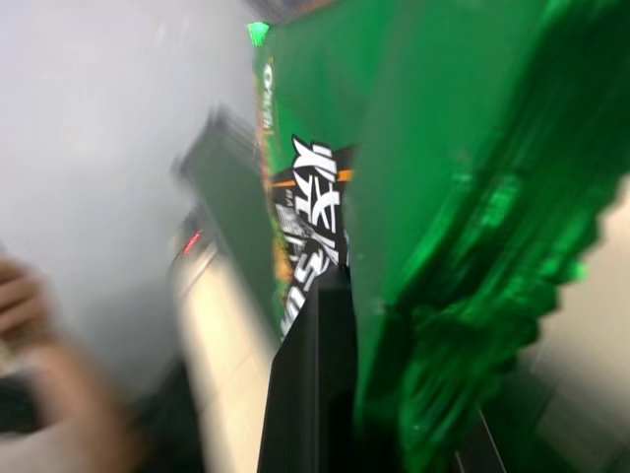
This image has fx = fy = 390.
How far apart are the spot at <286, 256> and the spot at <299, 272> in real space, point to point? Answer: ~1.2 centimetres
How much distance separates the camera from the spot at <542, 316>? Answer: ~6.8 centimetres
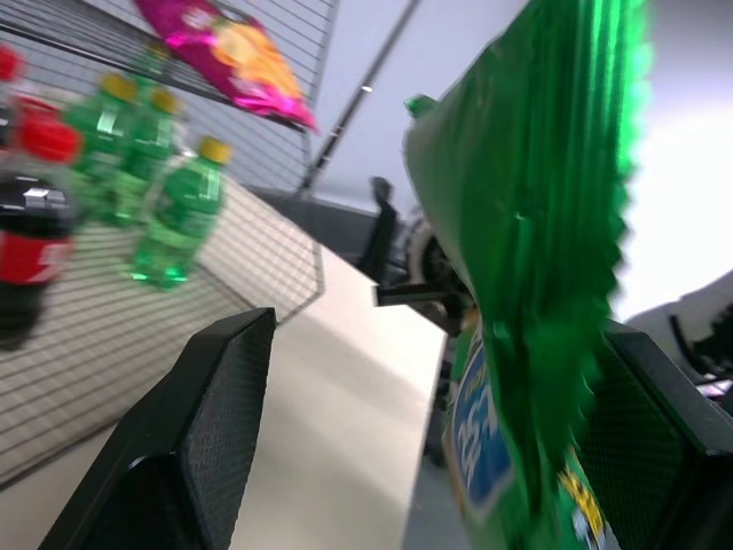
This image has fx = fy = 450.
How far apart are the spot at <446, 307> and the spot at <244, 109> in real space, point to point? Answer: ~20.9 centimetres
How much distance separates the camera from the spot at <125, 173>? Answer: ~44.5 centimetres
